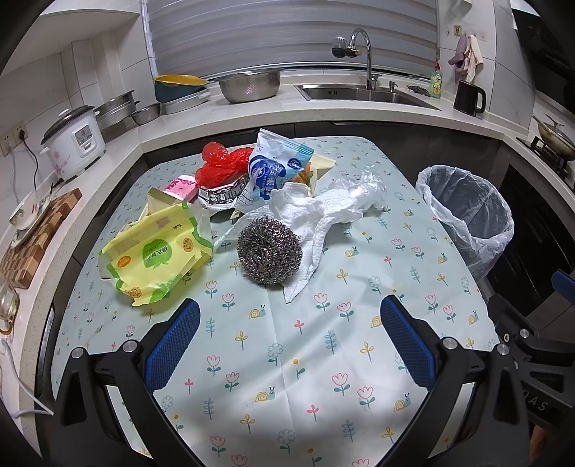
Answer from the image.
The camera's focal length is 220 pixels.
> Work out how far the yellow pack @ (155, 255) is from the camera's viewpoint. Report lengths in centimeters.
26cm
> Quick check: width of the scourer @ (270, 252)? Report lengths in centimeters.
8cm
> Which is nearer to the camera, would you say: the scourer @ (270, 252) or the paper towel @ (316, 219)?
the scourer
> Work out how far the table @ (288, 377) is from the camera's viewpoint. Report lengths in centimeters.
18cm
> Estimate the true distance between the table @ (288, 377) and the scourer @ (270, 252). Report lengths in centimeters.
13cm
